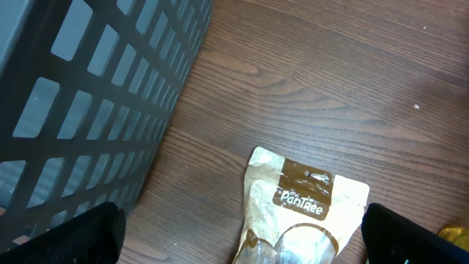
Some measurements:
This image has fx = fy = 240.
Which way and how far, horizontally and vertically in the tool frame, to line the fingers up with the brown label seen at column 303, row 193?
Move the gripper 87 mm right and 130 mm down.

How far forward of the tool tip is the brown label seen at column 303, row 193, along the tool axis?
Looks like 166 mm.

